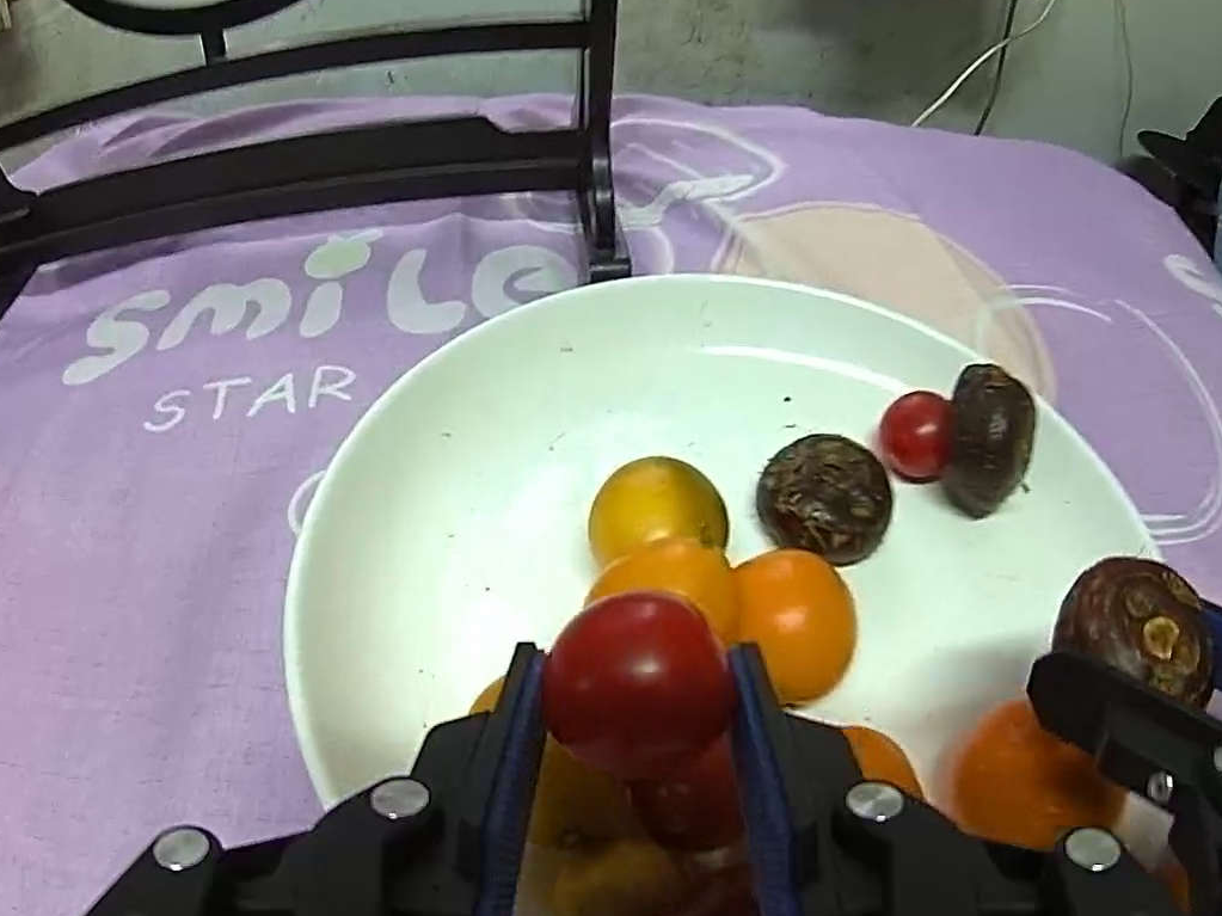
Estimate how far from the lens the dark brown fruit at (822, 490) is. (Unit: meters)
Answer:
0.210 m
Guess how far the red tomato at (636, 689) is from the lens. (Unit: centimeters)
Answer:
10.2 cm
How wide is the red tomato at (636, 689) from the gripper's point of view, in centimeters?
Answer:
2.8 cm
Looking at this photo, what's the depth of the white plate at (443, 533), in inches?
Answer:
8.3 in
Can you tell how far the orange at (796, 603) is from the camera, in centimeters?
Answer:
16.8 cm
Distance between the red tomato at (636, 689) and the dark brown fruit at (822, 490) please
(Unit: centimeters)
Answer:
12.4 cm
